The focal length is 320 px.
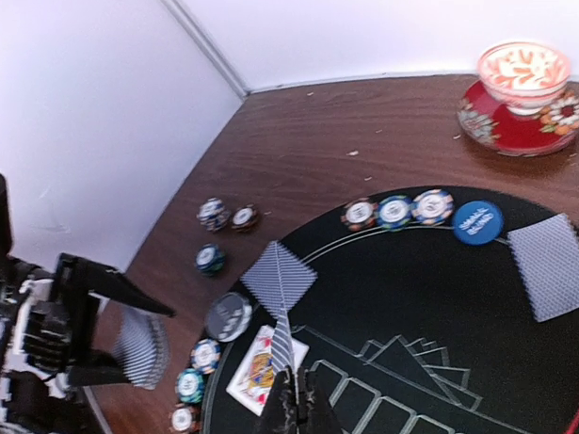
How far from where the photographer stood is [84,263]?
0.211 metres

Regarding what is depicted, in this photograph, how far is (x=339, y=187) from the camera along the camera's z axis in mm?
395

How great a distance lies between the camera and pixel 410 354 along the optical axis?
0.786ft

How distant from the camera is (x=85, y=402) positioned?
394 millimetres

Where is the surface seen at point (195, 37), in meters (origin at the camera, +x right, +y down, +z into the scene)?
(-0.217, -0.412, 0.633)

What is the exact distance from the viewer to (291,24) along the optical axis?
50.9cm

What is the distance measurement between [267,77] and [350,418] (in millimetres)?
672

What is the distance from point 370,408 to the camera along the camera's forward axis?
22.9cm

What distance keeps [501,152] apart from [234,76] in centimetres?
62.3

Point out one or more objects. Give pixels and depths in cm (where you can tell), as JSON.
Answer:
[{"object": "clear disc", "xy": [229, 316]}, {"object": "face-down card", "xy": [279, 277], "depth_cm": 35.2}, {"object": "blue disc", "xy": [477, 221], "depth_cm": 26.7}]

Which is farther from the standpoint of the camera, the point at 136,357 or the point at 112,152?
the point at 112,152

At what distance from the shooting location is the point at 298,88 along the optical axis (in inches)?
23.94

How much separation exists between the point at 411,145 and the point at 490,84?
0.413 feet

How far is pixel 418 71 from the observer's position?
44.6cm

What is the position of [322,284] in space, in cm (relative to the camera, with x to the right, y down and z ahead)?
(3.4, 7.0, 32.5)

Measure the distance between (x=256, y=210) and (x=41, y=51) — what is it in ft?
1.656

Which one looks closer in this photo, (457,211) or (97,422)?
(457,211)

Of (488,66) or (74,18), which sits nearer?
(488,66)
